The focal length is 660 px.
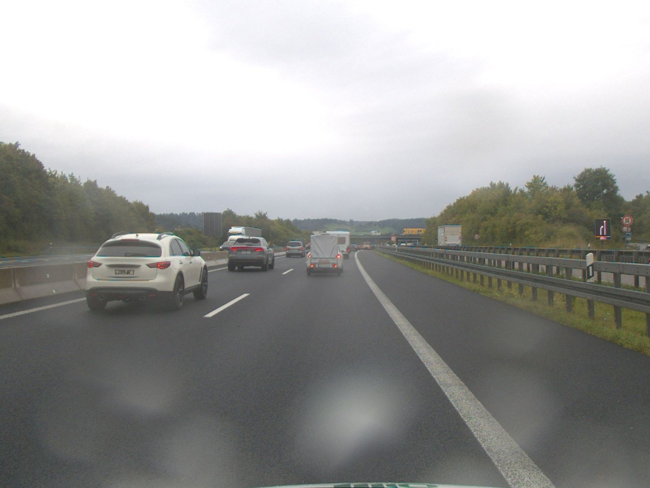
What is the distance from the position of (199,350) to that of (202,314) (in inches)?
172

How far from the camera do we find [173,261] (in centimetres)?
1418

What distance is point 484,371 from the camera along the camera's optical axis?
7.81 metres

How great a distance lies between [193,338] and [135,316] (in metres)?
3.40

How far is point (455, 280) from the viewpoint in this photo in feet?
85.3

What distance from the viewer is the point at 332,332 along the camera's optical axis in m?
11.1

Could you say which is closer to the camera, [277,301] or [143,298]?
[143,298]

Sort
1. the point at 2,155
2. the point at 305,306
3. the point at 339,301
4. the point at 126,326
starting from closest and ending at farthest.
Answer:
the point at 126,326
the point at 305,306
the point at 339,301
the point at 2,155

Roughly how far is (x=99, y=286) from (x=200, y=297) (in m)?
3.87

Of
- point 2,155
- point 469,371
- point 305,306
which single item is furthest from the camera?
point 2,155

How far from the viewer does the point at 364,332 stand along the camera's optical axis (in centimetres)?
1118

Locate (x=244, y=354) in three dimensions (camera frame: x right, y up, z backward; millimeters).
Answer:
(-1108, -1443, -9096)

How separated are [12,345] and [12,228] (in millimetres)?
73424

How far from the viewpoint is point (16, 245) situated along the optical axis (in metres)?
72.5

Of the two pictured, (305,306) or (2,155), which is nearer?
(305,306)

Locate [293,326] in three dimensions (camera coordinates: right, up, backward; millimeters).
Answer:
(-576, -1434, -12058)

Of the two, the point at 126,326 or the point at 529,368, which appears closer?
the point at 529,368

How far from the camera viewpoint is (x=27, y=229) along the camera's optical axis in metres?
79.8

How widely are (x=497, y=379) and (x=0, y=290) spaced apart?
11.9m

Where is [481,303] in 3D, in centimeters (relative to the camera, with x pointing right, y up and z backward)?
(390, -143, -1627)

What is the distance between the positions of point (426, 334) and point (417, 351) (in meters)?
1.96

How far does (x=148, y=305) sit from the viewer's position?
13.3 metres

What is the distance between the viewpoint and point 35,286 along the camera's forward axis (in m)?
17.0
